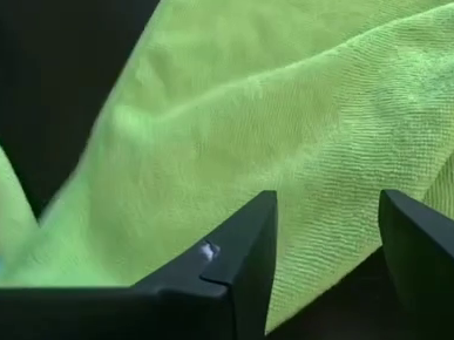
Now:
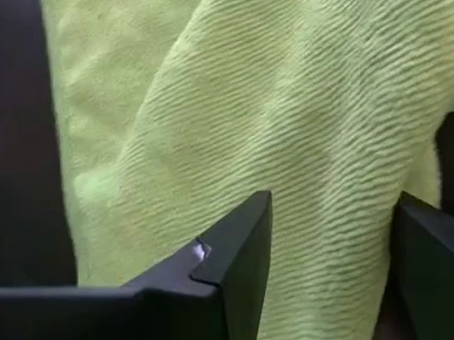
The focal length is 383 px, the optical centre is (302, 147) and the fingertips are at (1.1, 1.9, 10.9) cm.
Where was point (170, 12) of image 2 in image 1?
[256, 49]
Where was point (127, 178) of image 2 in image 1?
[163, 137]
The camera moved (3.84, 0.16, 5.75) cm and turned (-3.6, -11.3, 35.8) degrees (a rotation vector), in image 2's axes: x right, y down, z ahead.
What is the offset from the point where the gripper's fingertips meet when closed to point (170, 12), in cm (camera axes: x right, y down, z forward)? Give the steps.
In image 1: (256, 49)
Lens distortion: small
Without the rotation = (256, 49) rotated by (3.6, 11.3, -35.8) degrees = (271, 49)
Shift in x = 271 − 170 = 101 px
Pixels from centre = 271 − 302 = -31 px
Depth = (focal length × move right − pixels from centre × move ahead) / shift = (383 × 3.84 − (-31) × 5.75) / 101 = (1470.72 − (-178.25)) / 101 = 1648.97 / 101 = 16.3 cm
Right of the camera = (x − centre x) × depth / focal length = (170 − 302) × 16.3 / 383 = -5.6 cm
Down from the camera = (y − centre y) × depth / focal length = (12 − 147) × 16.3 / 383 = -5.7 cm
Offset = (right, down, depth) − fingertips = (-5.6, -5.7, 16.3) − (1.1, 1.9, 10.9) = (-6.7, -7.6, 5.4) cm
Between the fingers? no
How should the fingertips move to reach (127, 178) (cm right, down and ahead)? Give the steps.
In image 1: (163, 137)
Lens distortion: small
Without the rotation = (163, 137) rotated by (3.6, 11.3, -35.8) degrees = (252, 172)
Shift in x = 252 − 127 = 125 px
Pixels from centre = 252 − 302 = -50 px
Depth = (focal length × move right − pixels from centre × move ahead) / shift = (383 × 3.84 − (-50) × 5.75) / 125 = (1470.72 − (-287.5)) / 125 = 1758.22 / 125 = 14.1 cm
Right of the camera = (x − centre x) × depth / focal length = (127 − 302) × 14.1 / 383 = -6.4 cm
Down from the camera = (y − centre y) × depth / focal length = (178 − 147) × 14.1 / 383 = 1.1 cm
Offset = (right, down, depth) − fingertips = (-6.4, 1.1, 14.1) − (1.1, 1.9, 10.9) = (-7.5, -0.8, 3.2) cm
Between the fingers? no
